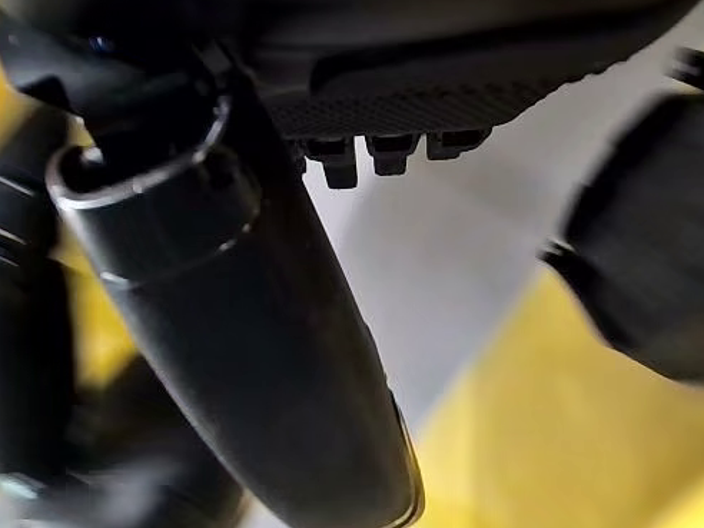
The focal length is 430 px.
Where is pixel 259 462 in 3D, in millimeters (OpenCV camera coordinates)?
(-14, 29, 62)

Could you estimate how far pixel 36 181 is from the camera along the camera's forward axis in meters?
0.116

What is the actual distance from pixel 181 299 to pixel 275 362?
0.014m

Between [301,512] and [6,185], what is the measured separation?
0.370 ft

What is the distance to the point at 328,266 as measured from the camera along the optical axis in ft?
0.198

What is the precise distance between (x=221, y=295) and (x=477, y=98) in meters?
0.043

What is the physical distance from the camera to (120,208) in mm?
48

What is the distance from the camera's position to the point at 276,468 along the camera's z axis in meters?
0.063

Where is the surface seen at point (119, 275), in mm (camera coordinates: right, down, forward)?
(-28, 1, 51)

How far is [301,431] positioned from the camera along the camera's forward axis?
0.199ft

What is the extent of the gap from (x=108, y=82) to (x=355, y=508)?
0.069 metres

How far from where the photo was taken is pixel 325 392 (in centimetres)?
5.9

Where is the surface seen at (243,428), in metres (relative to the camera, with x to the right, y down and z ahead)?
(-0.015, 0.023, 0.059)

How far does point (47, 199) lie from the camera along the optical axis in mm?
117

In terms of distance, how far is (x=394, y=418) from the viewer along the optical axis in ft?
0.228

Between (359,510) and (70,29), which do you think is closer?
(70,29)

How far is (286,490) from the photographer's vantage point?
65mm

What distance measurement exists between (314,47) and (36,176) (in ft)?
0.342

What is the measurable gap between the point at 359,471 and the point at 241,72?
58mm

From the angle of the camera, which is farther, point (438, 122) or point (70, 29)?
point (438, 122)
